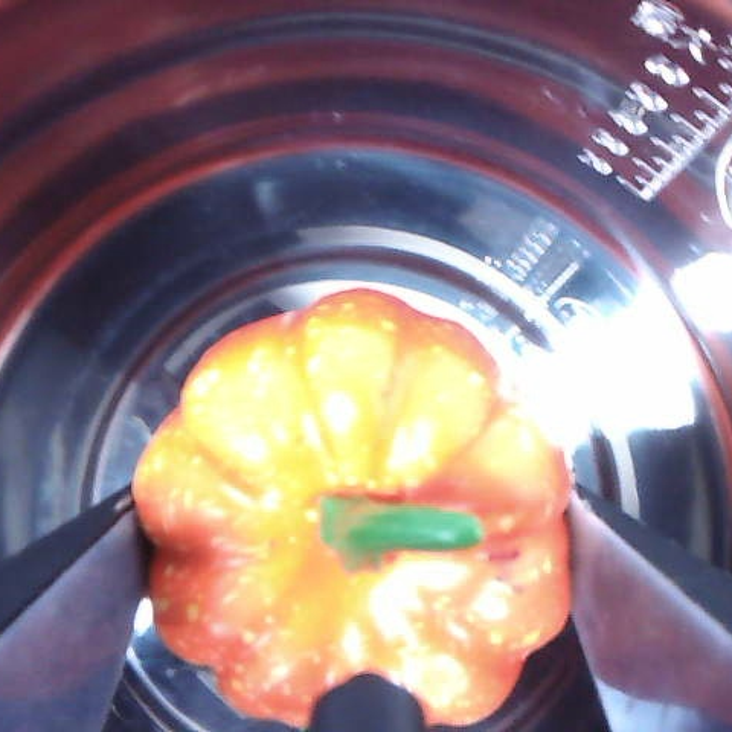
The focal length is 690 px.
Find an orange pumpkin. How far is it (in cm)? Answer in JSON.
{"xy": [353, 534], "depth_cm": 10.5}
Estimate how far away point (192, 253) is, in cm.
18.1
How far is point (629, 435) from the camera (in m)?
0.178
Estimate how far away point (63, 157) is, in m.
0.149
